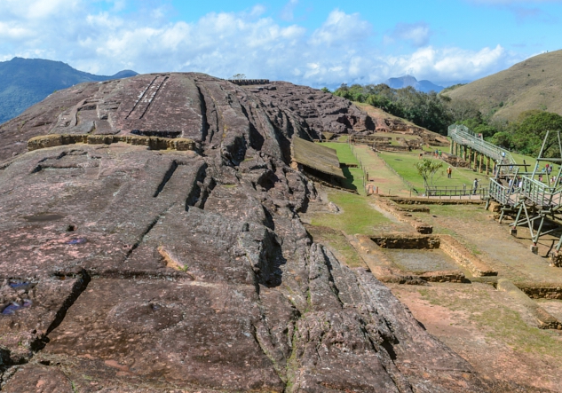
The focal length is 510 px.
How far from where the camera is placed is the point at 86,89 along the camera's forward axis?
1699 inches

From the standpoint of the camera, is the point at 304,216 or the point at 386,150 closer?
the point at 304,216

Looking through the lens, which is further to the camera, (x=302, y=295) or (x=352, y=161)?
(x=352, y=161)

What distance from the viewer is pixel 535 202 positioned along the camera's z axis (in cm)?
2576

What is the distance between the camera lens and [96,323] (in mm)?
10017

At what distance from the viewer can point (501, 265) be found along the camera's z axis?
20695mm

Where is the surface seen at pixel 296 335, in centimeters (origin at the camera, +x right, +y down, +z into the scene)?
(35, 308, 1111)

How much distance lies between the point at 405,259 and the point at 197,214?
32.5 ft

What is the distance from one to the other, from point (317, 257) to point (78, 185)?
29.2ft

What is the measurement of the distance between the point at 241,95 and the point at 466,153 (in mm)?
26119

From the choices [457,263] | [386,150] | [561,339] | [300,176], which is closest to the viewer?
[561,339]

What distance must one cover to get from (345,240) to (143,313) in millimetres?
13663

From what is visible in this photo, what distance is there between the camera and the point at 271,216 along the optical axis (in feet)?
70.2

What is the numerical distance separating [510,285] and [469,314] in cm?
310

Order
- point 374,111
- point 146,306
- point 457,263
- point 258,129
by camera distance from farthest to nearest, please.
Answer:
point 374,111, point 258,129, point 457,263, point 146,306

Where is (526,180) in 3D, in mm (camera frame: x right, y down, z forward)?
(13070, -840, 26933)

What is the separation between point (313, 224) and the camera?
2585 cm

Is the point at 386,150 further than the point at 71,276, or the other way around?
the point at 386,150

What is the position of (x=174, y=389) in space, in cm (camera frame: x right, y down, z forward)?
(-178, 324, 843)

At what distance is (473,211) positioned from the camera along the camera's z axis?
32.4 meters

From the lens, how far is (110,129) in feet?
99.5

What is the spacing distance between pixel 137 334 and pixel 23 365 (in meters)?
2.00

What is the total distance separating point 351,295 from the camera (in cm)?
1484
